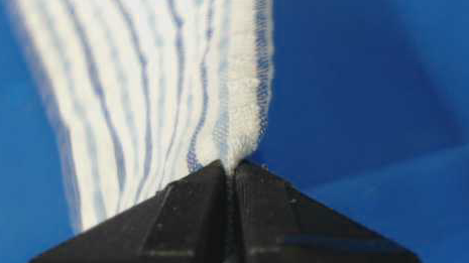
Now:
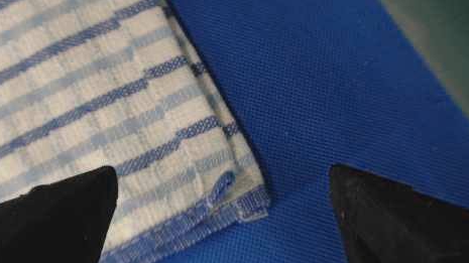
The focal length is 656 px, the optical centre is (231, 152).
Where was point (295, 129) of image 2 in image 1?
out of view
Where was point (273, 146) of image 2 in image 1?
out of view
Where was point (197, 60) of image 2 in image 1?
out of view
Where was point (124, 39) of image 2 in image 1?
out of view
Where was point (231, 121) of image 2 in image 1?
out of view
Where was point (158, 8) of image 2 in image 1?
out of view
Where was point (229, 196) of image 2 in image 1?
out of view
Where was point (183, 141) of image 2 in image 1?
out of view
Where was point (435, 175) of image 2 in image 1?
out of view
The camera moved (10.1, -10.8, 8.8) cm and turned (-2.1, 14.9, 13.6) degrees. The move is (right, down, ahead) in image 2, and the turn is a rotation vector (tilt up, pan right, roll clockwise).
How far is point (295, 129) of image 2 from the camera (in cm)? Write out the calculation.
Same point in image 1: out of view, so can't triangulate
Estimated depth ≈ 24.5 cm
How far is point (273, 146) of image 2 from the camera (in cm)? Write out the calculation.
Same point in image 1: out of view, so can't triangulate
Estimated depth ≈ 24.3 cm
